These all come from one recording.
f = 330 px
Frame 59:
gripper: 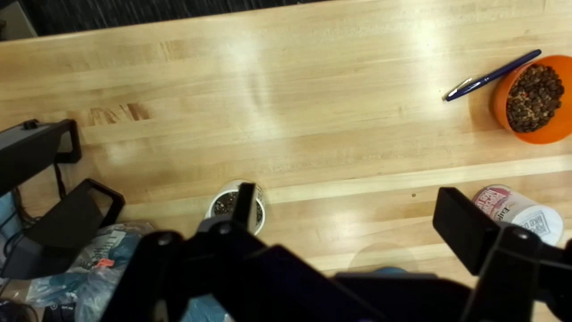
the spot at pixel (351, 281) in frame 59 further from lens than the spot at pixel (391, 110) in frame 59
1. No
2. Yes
1. No
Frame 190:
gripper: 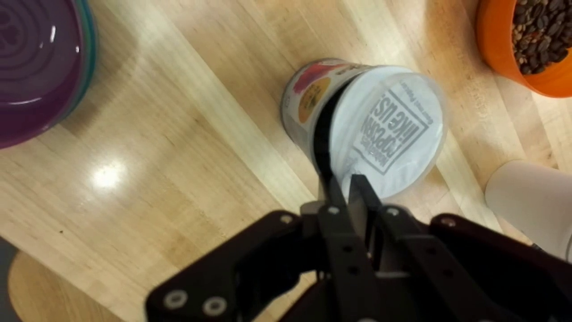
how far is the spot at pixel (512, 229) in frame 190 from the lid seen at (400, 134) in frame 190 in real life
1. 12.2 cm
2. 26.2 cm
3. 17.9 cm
2. 26.2 cm
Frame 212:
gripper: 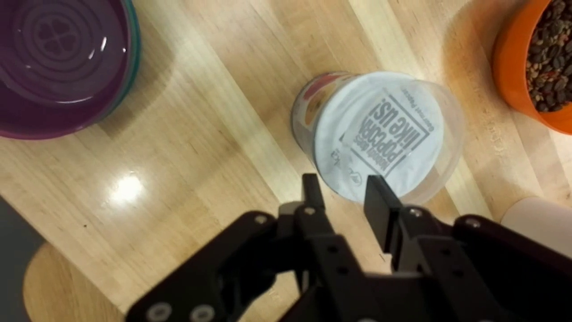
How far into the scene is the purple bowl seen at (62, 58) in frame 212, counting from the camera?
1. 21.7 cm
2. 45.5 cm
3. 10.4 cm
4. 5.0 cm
1. 21.7 cm
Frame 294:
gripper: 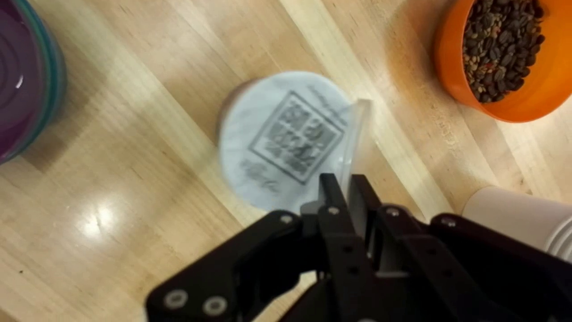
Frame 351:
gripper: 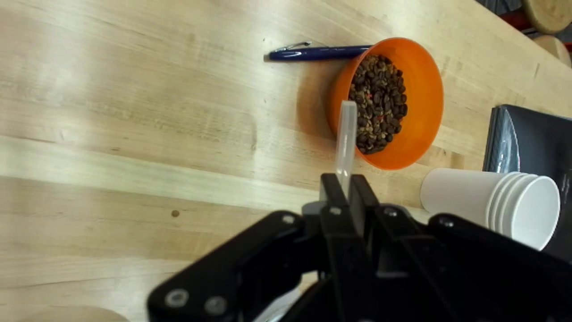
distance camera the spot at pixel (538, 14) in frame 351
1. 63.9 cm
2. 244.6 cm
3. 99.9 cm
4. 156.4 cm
3. 99.9 cm
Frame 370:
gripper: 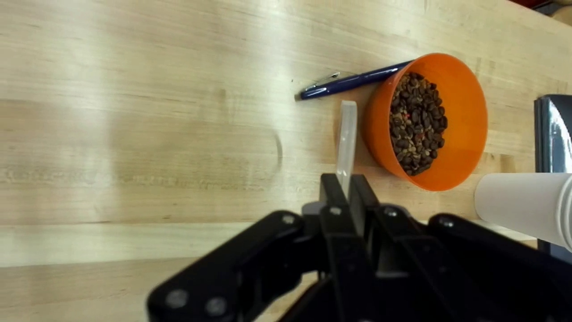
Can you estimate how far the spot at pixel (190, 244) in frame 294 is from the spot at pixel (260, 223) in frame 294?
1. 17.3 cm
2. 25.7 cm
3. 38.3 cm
1. 17.3 cm
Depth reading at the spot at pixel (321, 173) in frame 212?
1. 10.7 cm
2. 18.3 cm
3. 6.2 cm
2. 18.3 cm
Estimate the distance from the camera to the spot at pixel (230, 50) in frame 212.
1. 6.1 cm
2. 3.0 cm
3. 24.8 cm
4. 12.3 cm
3. 24.8 cm
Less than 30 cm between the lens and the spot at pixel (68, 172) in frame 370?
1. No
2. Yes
2. Yes
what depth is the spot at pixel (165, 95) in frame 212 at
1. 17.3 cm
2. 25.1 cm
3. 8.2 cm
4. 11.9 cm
2. 25.1 cm
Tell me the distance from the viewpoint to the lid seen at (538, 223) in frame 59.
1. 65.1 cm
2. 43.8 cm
2. 43.8 cm
